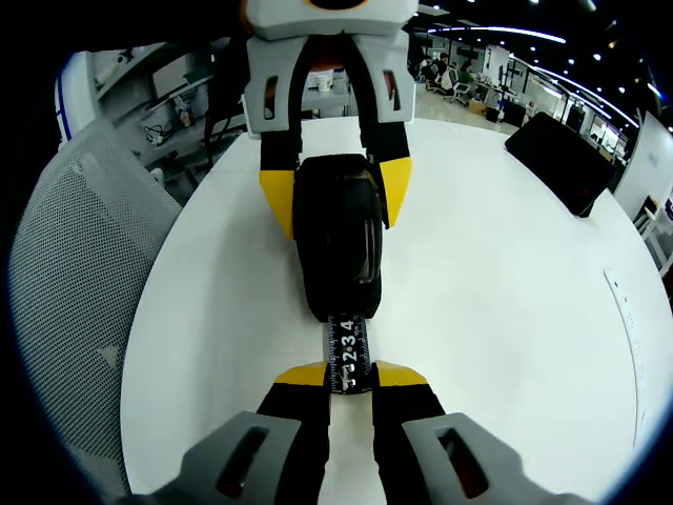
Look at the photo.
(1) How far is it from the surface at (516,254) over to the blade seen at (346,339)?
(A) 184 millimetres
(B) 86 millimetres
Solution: A
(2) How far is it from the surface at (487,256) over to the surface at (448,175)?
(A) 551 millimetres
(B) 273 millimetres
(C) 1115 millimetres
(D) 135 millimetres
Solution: D
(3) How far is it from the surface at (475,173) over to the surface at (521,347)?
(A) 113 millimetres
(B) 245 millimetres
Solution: B
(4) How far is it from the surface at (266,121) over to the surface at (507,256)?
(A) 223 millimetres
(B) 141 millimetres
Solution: A
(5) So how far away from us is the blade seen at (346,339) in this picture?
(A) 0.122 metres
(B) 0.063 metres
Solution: A
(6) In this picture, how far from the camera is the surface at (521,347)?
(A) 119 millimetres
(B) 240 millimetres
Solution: A
